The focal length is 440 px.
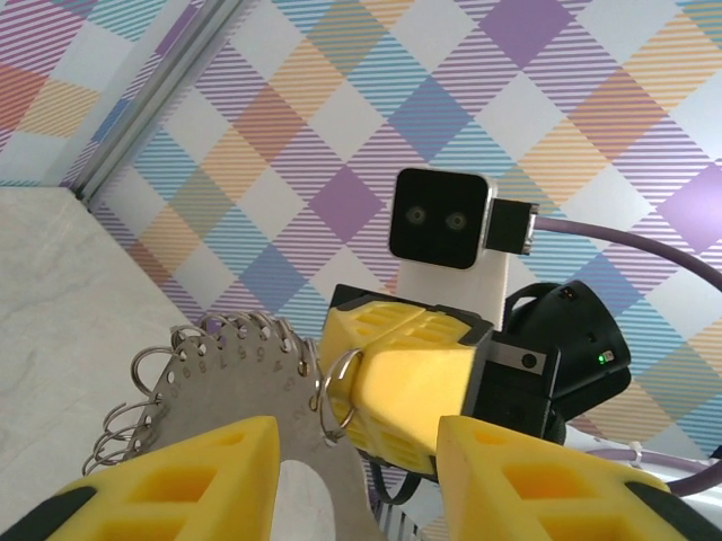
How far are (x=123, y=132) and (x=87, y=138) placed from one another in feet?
0.175

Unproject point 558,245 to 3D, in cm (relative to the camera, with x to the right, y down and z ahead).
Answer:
(29.6, -3.9, 63.9)

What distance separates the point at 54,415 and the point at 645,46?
0.818 m

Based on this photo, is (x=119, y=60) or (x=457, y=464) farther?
(x=119, y=60)

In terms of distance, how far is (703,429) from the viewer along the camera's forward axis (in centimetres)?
64.5

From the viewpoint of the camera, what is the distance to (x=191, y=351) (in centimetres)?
14.1

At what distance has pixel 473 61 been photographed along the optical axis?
2.028 ft

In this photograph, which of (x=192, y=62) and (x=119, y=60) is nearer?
(x=119, y=60)

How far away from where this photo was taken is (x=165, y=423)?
0.144 m

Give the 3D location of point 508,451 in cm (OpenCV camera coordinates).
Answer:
(2.5, 3.0, 7.3)

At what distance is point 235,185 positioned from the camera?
2.364ft

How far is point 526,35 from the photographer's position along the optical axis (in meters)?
0.599

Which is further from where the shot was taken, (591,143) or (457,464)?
(591,143)

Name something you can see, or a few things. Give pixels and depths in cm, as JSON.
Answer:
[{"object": "strip", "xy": [241, 382], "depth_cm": 12.8}]

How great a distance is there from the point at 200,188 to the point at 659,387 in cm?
77.5

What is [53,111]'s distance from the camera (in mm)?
595

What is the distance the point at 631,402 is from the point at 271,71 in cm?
74.2

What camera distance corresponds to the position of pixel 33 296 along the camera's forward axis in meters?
0.509
